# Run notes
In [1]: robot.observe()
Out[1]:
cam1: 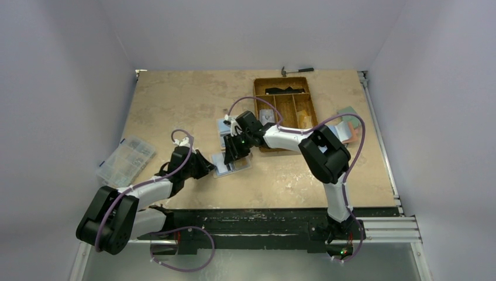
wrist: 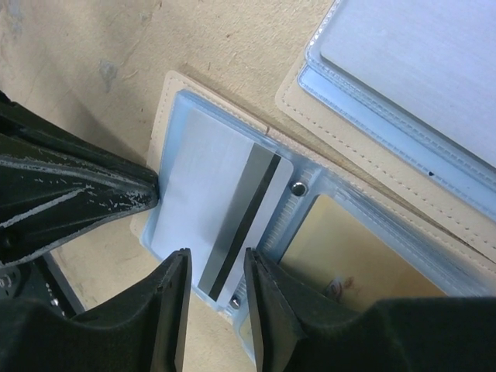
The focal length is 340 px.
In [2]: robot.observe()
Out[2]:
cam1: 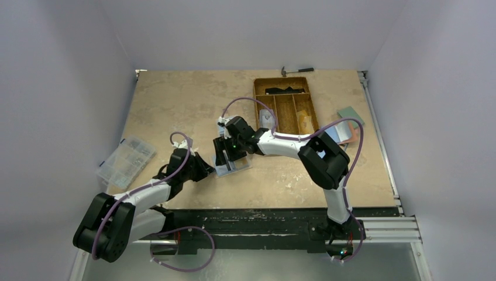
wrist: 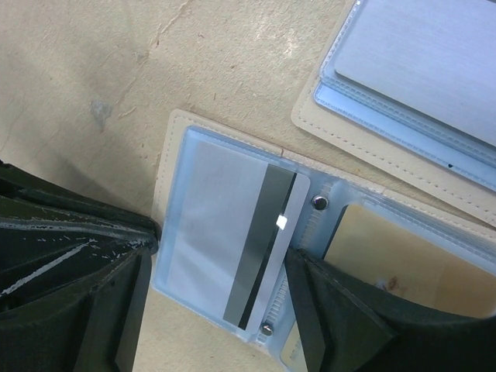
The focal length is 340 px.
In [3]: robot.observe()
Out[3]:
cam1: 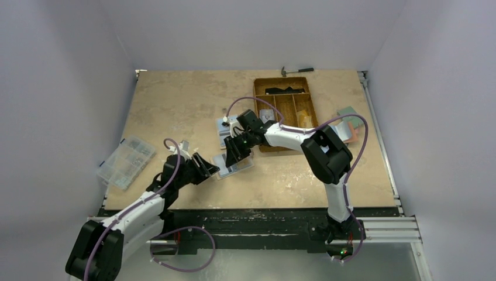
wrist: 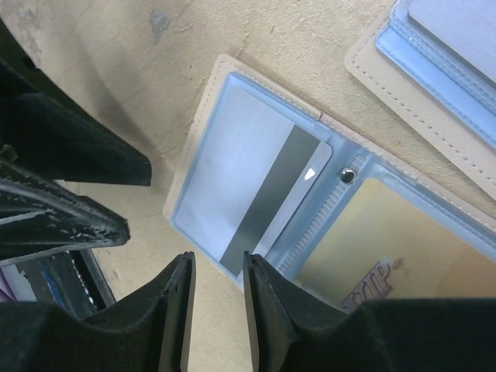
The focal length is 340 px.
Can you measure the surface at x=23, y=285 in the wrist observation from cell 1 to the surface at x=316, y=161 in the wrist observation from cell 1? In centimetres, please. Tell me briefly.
About 31.7cm, straight-line.

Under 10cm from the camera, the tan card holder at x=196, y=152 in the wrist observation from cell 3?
No.

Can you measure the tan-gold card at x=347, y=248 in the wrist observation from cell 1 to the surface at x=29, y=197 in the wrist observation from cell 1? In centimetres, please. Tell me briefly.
Approximately 14.3cm.

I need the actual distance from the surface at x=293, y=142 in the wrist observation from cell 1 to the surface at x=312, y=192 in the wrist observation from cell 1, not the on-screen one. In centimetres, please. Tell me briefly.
Approximately 2.2cm.

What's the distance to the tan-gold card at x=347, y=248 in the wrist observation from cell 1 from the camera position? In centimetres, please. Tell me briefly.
Somewhere near 13.4cm.

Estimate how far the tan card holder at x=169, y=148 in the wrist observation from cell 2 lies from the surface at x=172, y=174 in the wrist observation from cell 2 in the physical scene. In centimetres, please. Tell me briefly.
They're about 1.4cm apart.

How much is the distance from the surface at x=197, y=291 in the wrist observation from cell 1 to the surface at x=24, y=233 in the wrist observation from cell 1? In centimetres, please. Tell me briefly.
Estimated: 9.4cm.

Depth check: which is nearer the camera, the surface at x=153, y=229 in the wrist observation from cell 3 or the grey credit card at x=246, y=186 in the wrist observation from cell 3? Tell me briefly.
The grey credit card at x=246, y=186 in the wrist observation from cell 3 is in front.

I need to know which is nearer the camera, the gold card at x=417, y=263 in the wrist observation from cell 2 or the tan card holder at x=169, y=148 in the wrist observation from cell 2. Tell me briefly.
Closer: the gold card

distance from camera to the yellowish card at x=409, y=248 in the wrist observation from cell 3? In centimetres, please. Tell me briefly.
Somewhere near 13.6cm.

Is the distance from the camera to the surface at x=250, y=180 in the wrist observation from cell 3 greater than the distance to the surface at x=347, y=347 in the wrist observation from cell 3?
Yes.

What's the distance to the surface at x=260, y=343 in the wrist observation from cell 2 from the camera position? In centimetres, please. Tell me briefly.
17.8cm or so.

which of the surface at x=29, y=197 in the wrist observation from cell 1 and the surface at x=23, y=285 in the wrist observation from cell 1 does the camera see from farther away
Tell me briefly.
The surface at x=23, y=285 in the wrist observation from cell 1, it's more distant.

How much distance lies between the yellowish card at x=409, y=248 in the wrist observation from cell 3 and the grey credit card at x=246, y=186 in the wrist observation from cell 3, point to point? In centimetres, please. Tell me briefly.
Best guess: 7.4cm.

